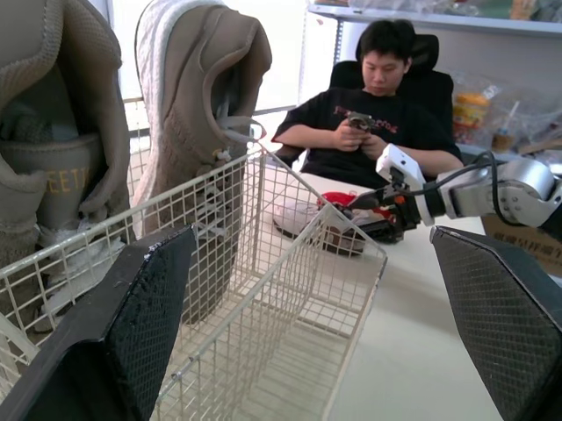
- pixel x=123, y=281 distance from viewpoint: 0.065 m
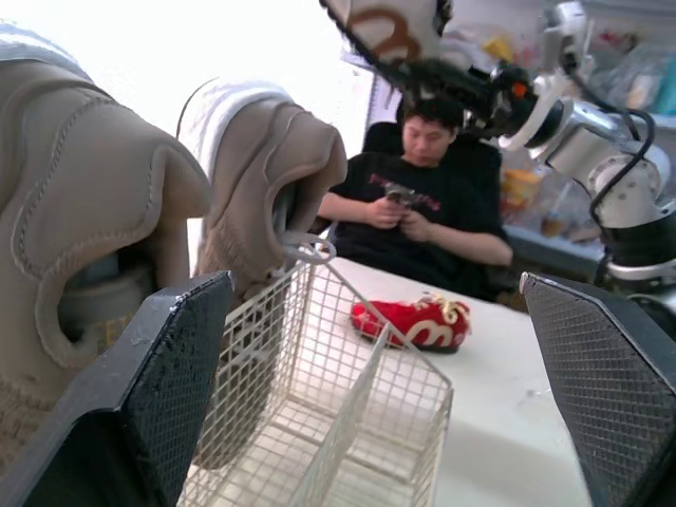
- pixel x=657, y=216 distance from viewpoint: 0.332 m
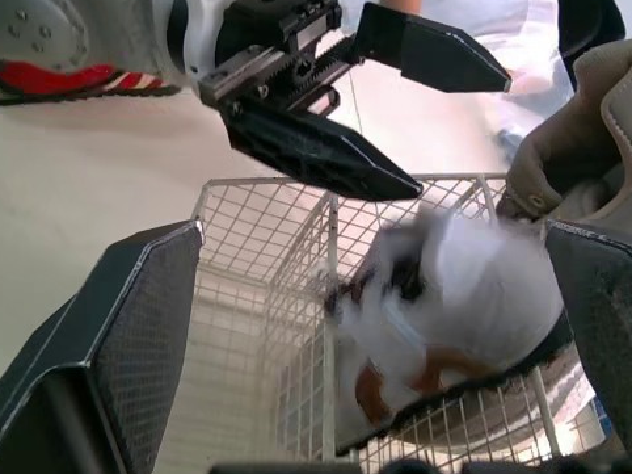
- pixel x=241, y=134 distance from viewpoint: 0.195 m
